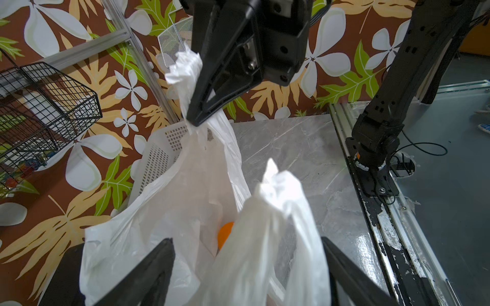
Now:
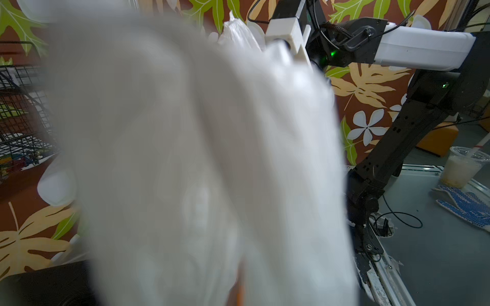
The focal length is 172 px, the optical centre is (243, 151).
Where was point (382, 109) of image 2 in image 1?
[409, 20]
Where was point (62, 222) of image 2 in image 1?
[98, 202]
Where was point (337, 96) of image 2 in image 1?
[348, 15]
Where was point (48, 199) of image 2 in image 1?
[79, 186]
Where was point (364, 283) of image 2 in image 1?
[373, 226]
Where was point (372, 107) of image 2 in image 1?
[398, 20]
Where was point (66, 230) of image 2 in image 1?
[104, 207]
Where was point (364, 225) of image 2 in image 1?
[380, 167]
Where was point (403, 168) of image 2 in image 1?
[440, 92]
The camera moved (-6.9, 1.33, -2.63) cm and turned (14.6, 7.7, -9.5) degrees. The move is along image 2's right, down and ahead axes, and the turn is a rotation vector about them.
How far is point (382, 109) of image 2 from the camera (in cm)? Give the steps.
In image 1: (409, 20)
Lens distortion: small, but non-square pixels can throw off triangulation
Depth ≈ 63.6 cm
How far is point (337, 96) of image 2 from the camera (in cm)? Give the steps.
In image 1: (348, 15)
Lens distortion: small, but non-square pixels can throw off triangulation
Depth ≈ 64.0 cm
